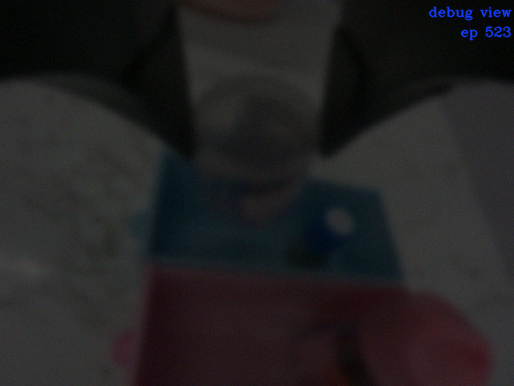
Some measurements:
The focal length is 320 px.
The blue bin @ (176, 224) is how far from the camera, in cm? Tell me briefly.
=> 25.3 centimetres, roughly.
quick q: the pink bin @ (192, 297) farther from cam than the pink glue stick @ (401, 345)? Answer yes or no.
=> yes
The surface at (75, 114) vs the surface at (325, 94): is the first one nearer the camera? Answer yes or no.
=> no
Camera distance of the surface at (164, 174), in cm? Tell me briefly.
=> Maybe 20.5 centimetres.
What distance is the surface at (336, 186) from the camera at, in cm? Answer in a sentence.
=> I'd estimate 23.4 centimetres.
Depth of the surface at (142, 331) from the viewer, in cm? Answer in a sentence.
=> I'd estimate 14.5 centimetres.
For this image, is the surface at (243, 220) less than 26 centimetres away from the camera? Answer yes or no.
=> yes
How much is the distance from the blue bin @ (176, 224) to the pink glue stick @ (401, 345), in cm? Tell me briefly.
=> About 17.8 centimetres, straight-line.
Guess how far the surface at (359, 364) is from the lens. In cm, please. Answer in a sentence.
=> The surface at (359, 364) sits about 15.6 centimetres away.
